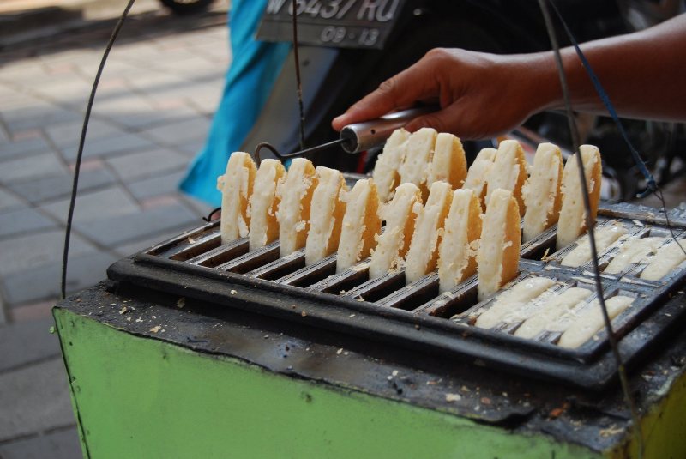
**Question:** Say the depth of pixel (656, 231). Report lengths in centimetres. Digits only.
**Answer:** 108.7

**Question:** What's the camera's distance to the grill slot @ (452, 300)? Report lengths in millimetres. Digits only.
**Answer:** 983

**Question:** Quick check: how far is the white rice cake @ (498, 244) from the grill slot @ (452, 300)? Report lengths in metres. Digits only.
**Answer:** 0.058

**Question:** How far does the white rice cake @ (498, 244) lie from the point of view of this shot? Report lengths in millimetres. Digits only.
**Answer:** 995

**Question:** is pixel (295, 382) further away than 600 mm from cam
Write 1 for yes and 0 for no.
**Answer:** 1

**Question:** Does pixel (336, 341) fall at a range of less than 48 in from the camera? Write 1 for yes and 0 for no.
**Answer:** 1

